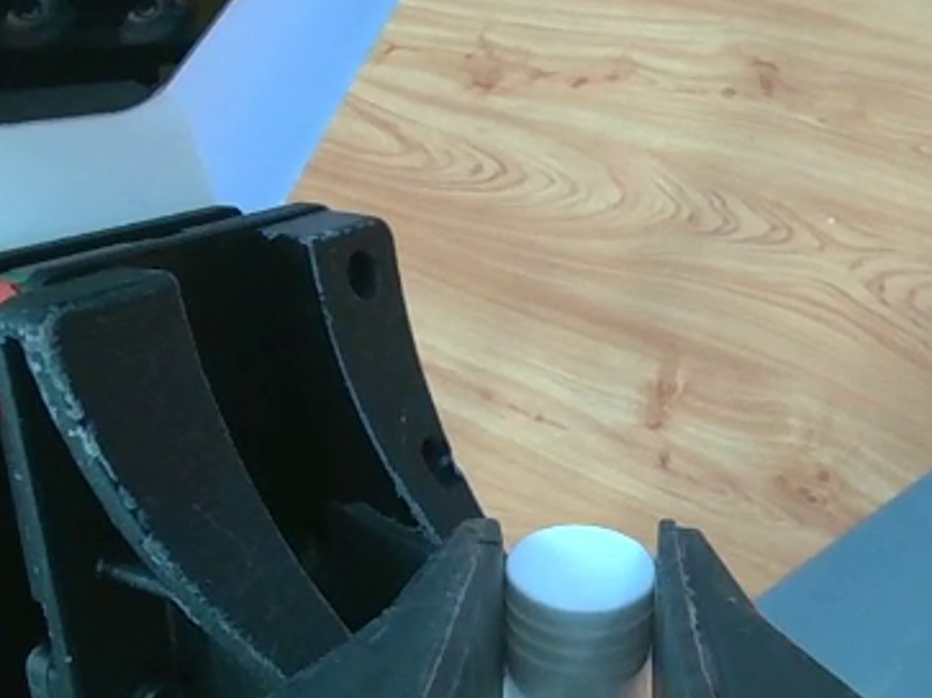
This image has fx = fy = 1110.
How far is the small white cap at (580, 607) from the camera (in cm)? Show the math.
Actual size ≈ 2.1 cm
Edge pixels: (580, 527), (580, 686)
Size in the image = 686 - 527 = 159 px
Distance from the camera = focal length * actual size / size in the image = 1110 * 2.1 / 159 = 14.7 cm
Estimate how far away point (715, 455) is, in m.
0.517
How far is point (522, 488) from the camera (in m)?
0.562
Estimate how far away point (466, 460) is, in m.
0.585
